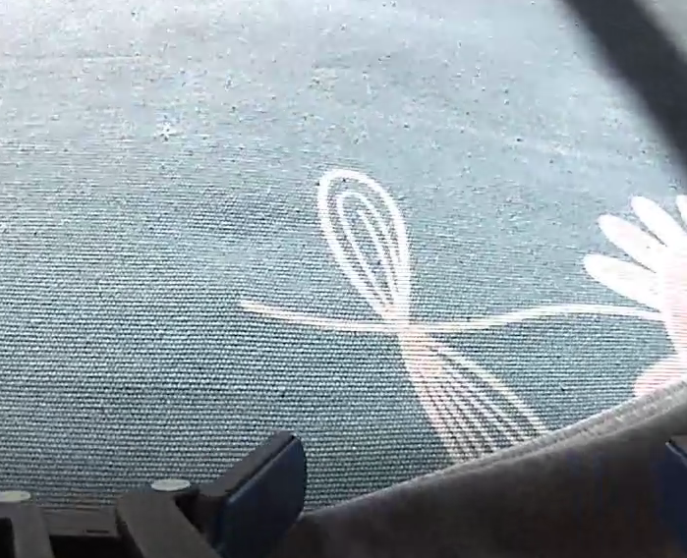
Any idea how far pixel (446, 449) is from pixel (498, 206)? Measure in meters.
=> The distance of pixel (446, 449) from pixel (498, 206) is about 0.097 m.
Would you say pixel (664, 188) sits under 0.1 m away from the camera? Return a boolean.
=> false
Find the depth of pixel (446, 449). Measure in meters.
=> The camera sees pixel (446, 449) at a depth of 0.186 m.
